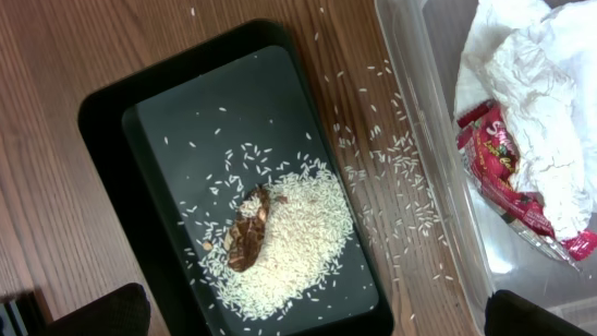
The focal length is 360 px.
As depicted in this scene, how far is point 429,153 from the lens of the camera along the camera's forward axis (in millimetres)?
288

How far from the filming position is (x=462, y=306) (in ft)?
0.981

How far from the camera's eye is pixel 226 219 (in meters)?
0.322

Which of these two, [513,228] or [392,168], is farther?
[392,168]

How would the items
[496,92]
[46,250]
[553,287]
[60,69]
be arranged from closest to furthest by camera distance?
[496,92] < [553,287] < [60,69] < [46,250]

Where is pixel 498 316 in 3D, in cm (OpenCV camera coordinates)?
(5.1, 3.8, 8.6)

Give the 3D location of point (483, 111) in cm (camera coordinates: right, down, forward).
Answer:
(13.6, -4.1, 25.4)

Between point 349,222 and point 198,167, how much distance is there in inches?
5.56

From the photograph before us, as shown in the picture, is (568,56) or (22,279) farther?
(22,279)

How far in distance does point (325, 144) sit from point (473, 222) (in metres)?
0.132

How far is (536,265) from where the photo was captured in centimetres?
28.2

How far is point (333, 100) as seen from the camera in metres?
0.295

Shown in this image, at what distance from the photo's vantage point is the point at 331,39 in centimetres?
29.0

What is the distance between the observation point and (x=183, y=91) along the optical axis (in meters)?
0.313

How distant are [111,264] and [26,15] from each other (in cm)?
23.7

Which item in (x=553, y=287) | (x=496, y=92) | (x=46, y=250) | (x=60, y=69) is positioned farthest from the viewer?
(x=46, y=250)

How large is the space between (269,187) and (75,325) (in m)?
0.240

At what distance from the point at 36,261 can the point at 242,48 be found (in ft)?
0.967

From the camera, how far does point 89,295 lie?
1.172 ft

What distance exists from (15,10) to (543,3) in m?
0.435

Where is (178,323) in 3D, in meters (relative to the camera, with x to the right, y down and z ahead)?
(-0.106, 0.138, 0.315)

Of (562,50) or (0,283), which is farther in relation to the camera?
(0,283)

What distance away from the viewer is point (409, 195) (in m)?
0.295
